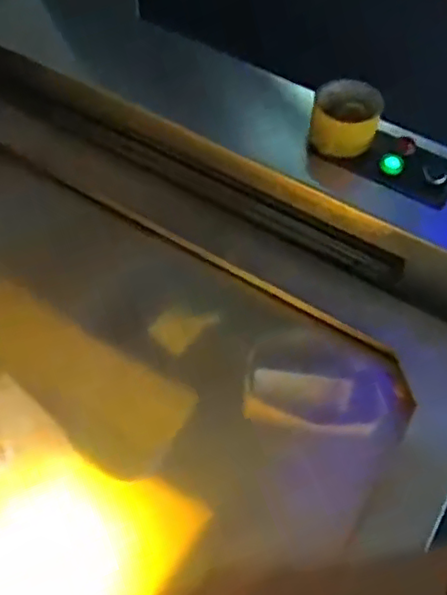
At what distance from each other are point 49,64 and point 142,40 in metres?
0.149

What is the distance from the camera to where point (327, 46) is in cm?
147.0

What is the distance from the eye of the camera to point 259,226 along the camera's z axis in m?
0.865

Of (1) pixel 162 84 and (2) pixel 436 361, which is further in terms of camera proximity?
(1) pixel 162 84

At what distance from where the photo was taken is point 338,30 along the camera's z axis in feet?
4.688

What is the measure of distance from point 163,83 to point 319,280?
437 millimetres

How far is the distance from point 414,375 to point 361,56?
950 mm

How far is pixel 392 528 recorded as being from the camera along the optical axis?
67.8cm

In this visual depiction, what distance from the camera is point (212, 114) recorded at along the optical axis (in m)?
1.032

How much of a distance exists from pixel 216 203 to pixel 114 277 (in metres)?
0.242

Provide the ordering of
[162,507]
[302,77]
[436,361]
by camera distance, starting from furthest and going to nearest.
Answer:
[302,77] > [162,507] > [436,361]

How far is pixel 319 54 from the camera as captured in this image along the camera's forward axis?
1.491 metres

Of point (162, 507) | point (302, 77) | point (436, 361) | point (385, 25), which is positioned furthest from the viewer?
point (302, 77)

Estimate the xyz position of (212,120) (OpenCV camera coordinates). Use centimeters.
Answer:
(-1.8, -29.3, 103.8)

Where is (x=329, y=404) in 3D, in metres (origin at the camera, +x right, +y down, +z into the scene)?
(0.150, 0.151, 0.878)

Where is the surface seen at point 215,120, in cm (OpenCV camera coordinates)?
(-1.3, -29.3, 103.8)

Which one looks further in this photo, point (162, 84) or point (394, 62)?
point (394, 62)

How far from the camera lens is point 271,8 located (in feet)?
4.847

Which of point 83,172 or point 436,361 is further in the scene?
point 83,172

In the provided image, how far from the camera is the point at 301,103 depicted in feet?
3.161

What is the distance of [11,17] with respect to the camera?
100.2cm

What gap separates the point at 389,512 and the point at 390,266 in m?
0.299

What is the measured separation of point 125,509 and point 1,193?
1.709 feet
